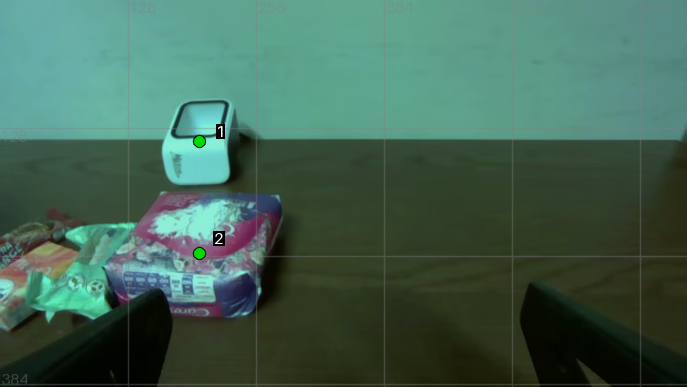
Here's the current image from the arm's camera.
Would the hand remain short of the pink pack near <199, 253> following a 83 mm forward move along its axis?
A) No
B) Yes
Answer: B)
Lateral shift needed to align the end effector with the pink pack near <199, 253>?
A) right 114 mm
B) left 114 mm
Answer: B)
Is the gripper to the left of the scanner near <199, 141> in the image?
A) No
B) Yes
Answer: A)
